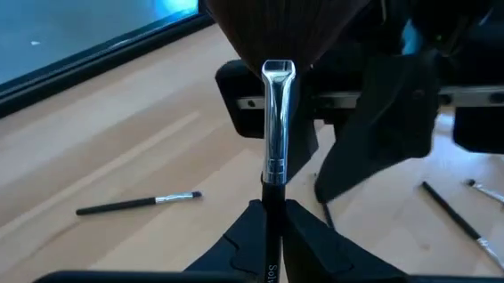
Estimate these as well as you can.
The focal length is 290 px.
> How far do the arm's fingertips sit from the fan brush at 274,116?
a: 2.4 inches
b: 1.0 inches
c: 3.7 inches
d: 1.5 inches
d
